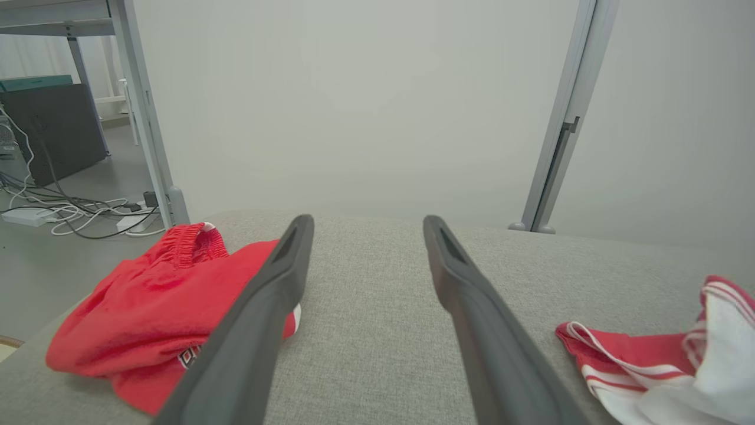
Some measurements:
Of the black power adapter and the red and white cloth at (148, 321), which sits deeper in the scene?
The black power adapter
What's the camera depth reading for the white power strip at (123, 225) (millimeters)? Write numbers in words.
One thousand seventy-nine millimetres
